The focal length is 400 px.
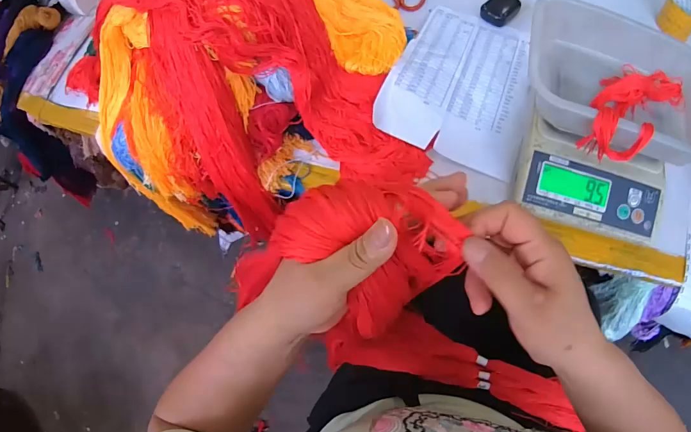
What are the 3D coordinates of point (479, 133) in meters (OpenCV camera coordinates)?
(0.178, -0.111, 0.503)

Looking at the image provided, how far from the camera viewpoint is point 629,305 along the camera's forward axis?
0.718 m

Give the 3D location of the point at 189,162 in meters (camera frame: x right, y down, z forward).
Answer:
(-0.219, -0.072, 0.521)

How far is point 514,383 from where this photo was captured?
464 millimetres

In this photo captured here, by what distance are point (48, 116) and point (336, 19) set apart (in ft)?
2.025

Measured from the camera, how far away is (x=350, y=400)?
515mm

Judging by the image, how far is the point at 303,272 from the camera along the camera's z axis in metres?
0.242

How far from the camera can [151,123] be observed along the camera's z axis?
0.485 metres

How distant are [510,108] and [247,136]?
0.362 meters

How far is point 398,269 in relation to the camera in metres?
0.274

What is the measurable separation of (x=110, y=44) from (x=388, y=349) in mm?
584

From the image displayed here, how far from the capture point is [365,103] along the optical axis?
51.2 centimetres

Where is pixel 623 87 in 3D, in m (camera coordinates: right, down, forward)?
(0.352, -0.166, 0.398)

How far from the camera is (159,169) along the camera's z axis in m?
0.518

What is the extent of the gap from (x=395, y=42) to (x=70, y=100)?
634 millimetres

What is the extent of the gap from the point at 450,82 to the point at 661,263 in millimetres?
391

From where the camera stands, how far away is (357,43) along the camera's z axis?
525mm
